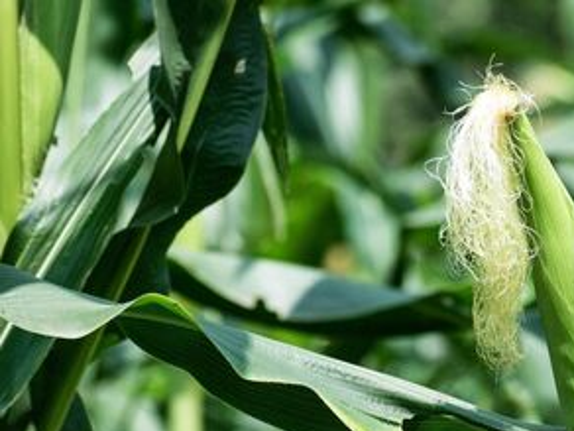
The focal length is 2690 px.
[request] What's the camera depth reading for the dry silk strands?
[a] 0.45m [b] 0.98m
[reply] b
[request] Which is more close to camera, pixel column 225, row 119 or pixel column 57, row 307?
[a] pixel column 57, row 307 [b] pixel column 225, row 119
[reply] a
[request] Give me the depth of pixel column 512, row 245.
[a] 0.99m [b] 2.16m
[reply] a
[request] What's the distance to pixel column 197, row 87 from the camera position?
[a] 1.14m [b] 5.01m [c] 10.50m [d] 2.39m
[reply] a
